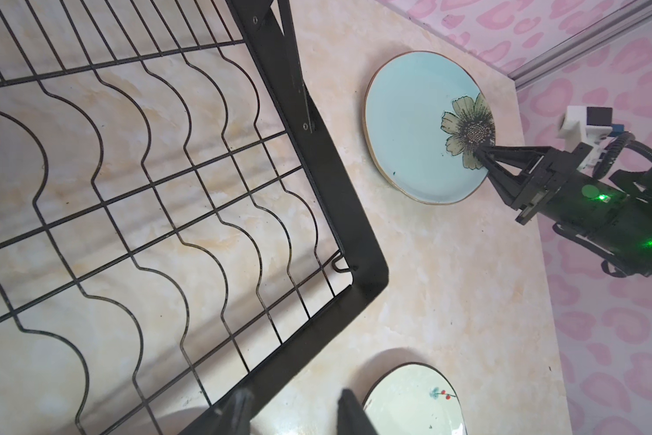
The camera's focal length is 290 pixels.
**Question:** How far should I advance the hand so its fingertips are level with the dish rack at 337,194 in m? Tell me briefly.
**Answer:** The dish rack at 337,194: 0.201 m.

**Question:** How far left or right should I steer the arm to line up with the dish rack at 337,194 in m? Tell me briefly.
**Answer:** It comes to 0.041 m to the right.

